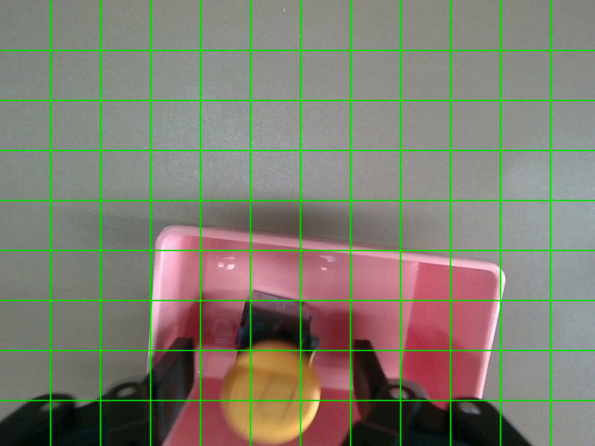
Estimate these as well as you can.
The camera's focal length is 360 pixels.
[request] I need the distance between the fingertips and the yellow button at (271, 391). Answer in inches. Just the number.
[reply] 1.2
